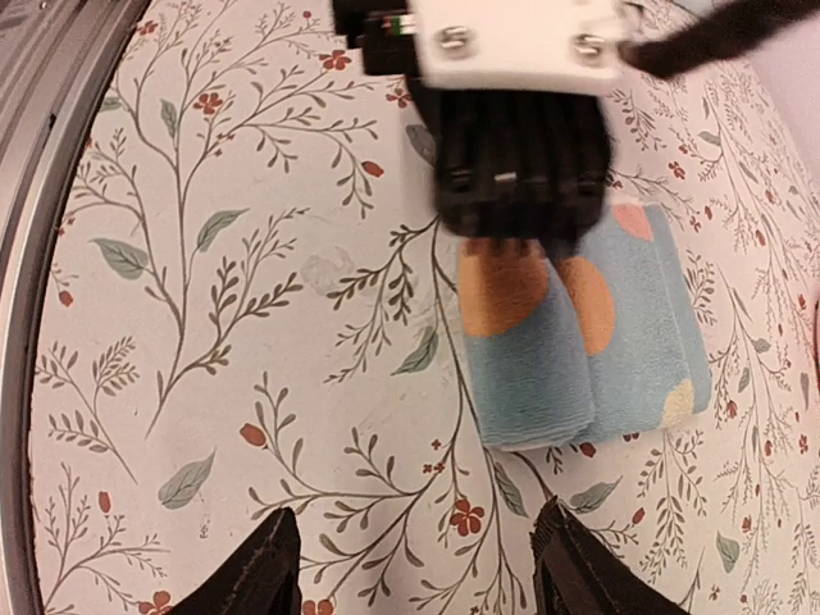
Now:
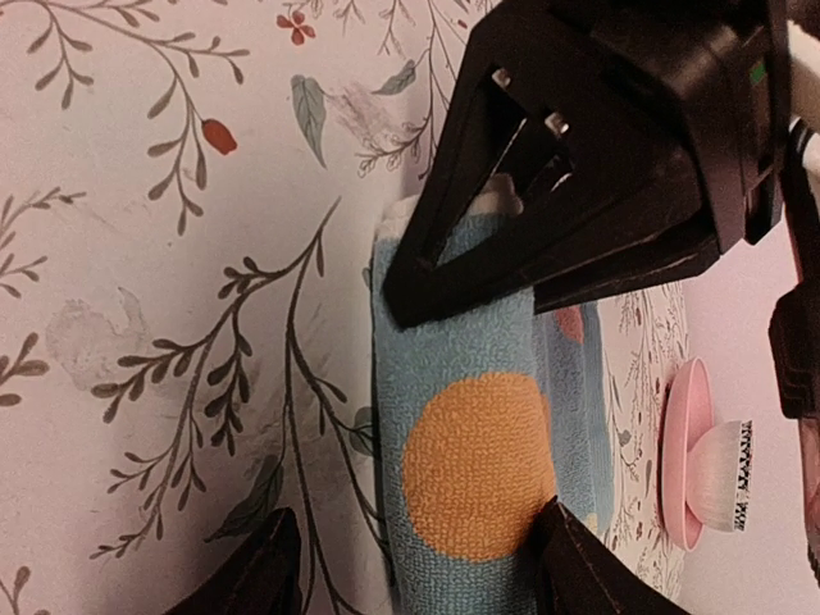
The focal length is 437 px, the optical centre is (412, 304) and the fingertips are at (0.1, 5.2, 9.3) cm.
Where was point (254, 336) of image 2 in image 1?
[412, 263]
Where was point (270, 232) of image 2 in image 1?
[413, 210]
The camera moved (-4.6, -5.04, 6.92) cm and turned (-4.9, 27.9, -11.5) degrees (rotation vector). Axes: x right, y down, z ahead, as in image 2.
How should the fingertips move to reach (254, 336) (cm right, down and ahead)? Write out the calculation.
Same point in image 1: (412, 263)
Lens distortion: small
Corrected for the turn = (412, 263) rotated by (4.9, -27.9, 11.5) degrees = (195, 194)
Disparity in y = 194 - 336 = -142 px
Pixels from centre = 194 - 304 = -110 px
Depth = (focal length * move down - pixels from centre * move ahead) / disparity = (437 * (-5.04) - (-110) * 6.92) / (-142) = (-2202.48 - (-761.2)) / (-142) = -1441.28 / (-142) = 10.1 cm
Right of the camera ≈ -3.8 cm
Down from the camera ≈ 0.8 cm
From the fingertips = (right, down, depth) - fingertips = (-3.8, 0.8, 10.1) - (0.1, 5.2, 9.3) = (-3.9, -4.4, 0.8) cm
Between the fingers? no
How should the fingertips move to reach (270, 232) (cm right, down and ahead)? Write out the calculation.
Same point in image 1: (413, 210)
Lens distortion: small
Corrected for the turn = (413, 210) rotated by (4.9, -27.9, 11.5) degrees = (208, 135)
Disparity in y = 135 - 232 = -97 px
Pixels from centre = 135 - 304 = -169 px
Depth = (focal length * move down - pixels from centre * move ahead) / disparity = (437 * (-5.04) - (-169) * 6.92) / (-97) = (-2202.48 - (-1169.48)) / (-97) = -1033 / (-97) = 10.6 cm
Right of the camera ≈ -3.6 cm
Down from the camera ≈ -1.8 cm
From the fingertips = (right, down, depth) - fingertips = (-3.6, -1.8, 10.6) - (0.1, 5.2, 9.3) = (-3.7, -7.0, 1.3) cm
Between the fingers? no
